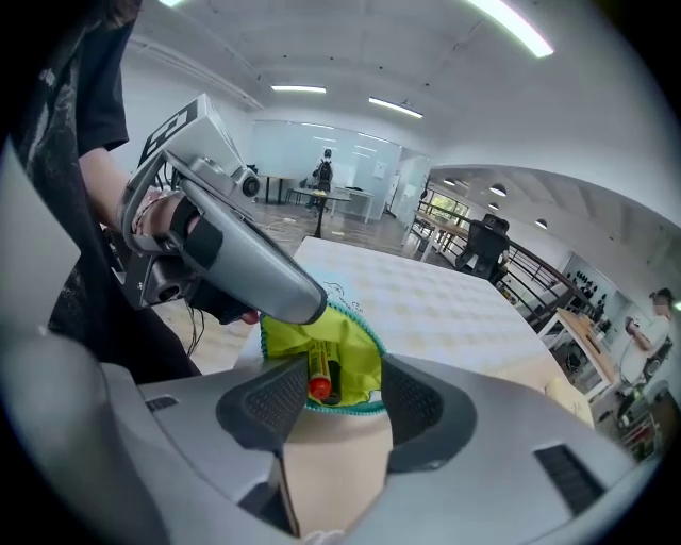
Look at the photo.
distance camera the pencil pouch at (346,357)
About 10 cm from the camera.
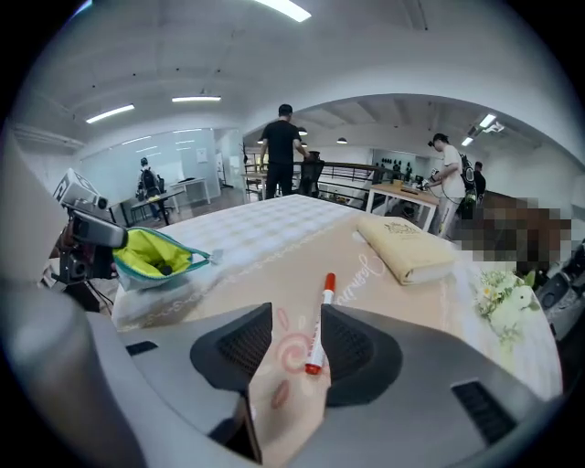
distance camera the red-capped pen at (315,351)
About 12 cm from the camera.
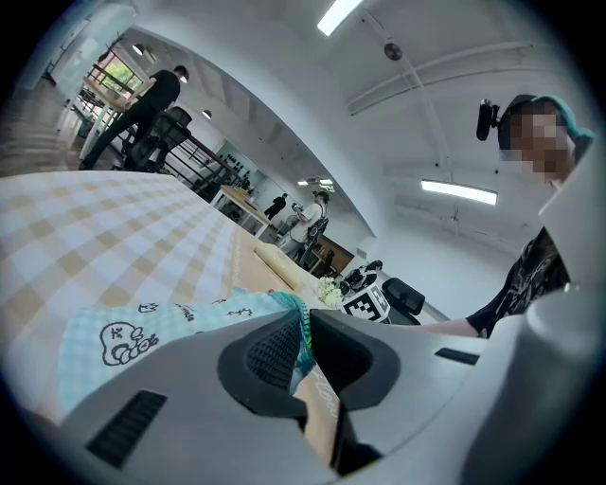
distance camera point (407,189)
About 293 cm from the camera.
